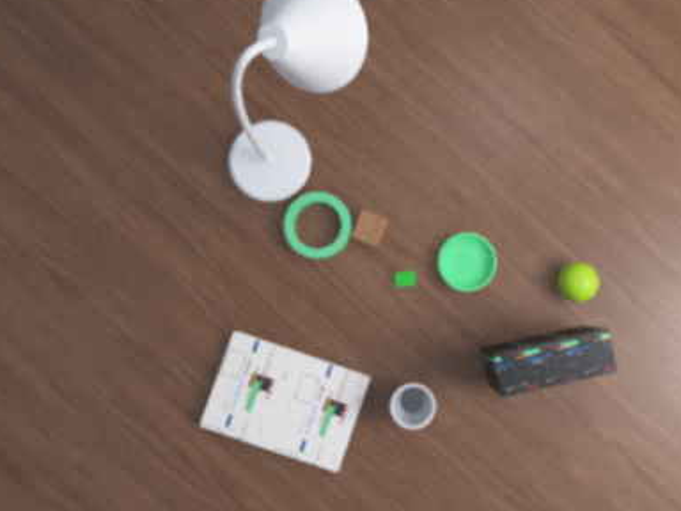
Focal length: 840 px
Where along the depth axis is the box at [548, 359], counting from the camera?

Measured from the camera, the box at [548, 359] is 1.14 meters away.

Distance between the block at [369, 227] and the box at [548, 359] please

The box at [548, 359] lies at a distance from the block at [369, 227] of about 0.36 meters.

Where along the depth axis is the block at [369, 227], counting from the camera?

The distance between the lens and the block at [369, 227] is 1.33 meters.

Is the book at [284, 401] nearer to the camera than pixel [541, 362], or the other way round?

For pixel [541, 362] versus the book at [284, 401], closer to the camera is pixel [541, 362].

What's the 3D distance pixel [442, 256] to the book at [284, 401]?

From pixel [442, 256] to the book at [284, 401] it is 0.33 meters.

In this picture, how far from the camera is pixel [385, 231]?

In camera coordinates, pixel [385, 231] has a depth of 1.35 meters.

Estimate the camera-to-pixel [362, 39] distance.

From the viewpoint of this photo, pixel [362, 39] is 1.00 meters away.

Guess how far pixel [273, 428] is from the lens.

Relative to the camera, pixel [273, 428] sits at a depth of 1.32 meters.

